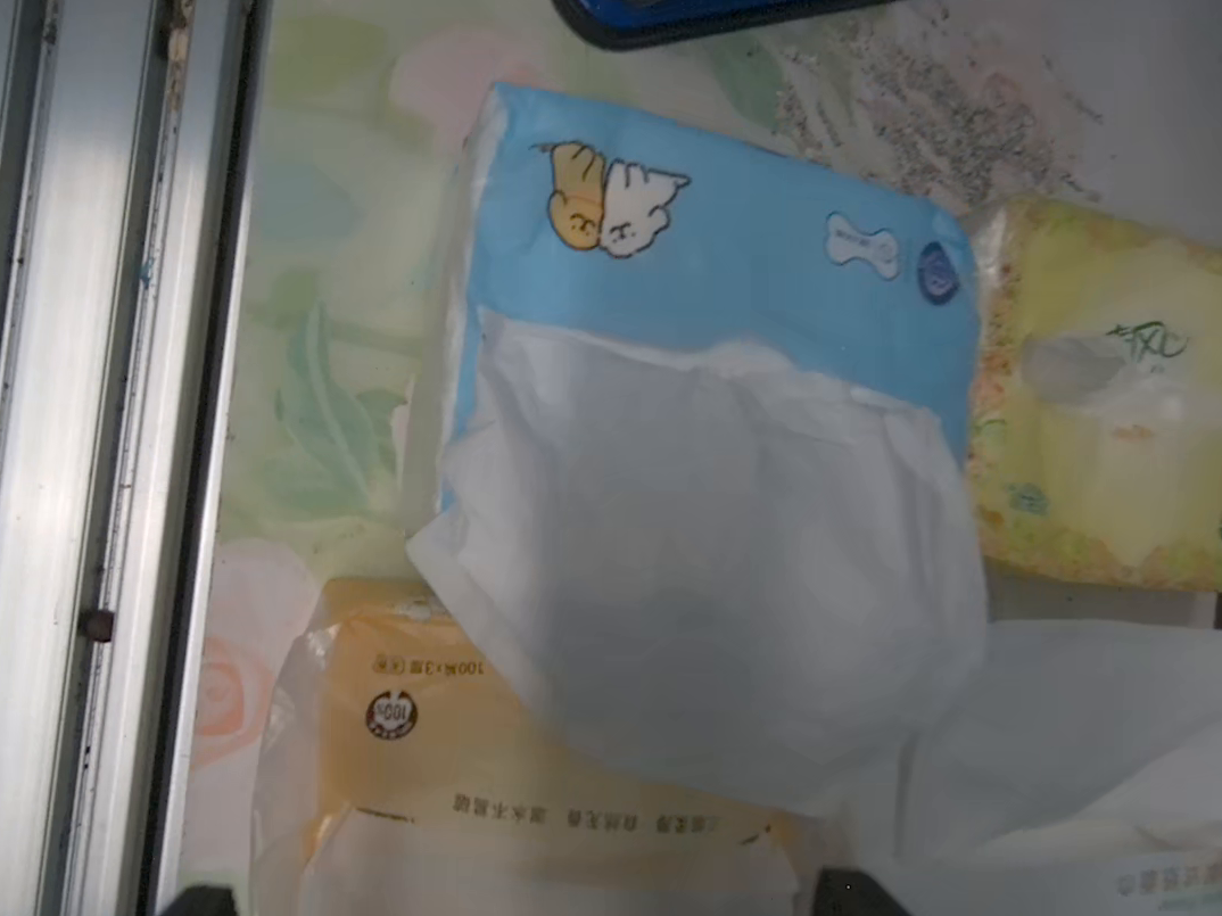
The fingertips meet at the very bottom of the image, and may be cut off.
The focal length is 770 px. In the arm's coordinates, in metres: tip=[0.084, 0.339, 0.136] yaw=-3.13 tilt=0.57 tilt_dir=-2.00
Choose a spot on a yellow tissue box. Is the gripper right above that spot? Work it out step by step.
Yellow tissue box: pixel (1136, 329)
Spot straight below the gripper: (419, 730)
Gap right in the image ≈ 0.210 m
Gap up in the image ≈ 0.096 m
Image right, in the arm's axes = (cos(yaw), sin(yaw)) = (cos(-3.13), sin(-3.13)) = (-1.000, -0.012)
Image up, in the arm's axes = (-sin(yaw), cos(yaw)) = (0.012, -1.000)
Move = gap right × image right + gap up × image up = 0.210 × (-1.000, -0.012) + 0.096 × (0.012, -1.000) = (-0.209, -0.099) m
Goal = tip + move = (0.084, 0.339) + (-0.209, -0.099) = (-0.125, 0.240) m
Length of the move = √((-0.209)² + (-0.099)²) = 0.231 m
Lined up (within 0.02 m)? 0.231 ≥ 0.02, so no
